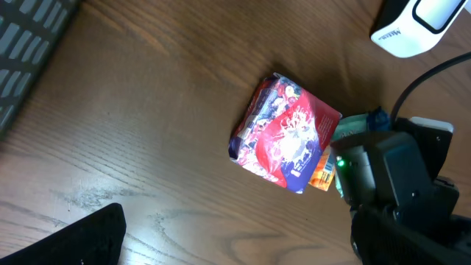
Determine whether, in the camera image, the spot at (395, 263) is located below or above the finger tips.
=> In the camera image, the spot at (395, 263) is below the finger tips.
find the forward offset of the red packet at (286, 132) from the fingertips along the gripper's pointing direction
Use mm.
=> The red packet at (286, 132) is 208 mm ahead.
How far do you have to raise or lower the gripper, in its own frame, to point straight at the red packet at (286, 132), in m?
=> Move 0.064 m down.
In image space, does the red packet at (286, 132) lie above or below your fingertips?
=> The red packet at (286, 132) appears above the fingertips in the picture.
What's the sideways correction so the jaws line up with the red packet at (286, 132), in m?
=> Estimate: 0.065 m to the right.
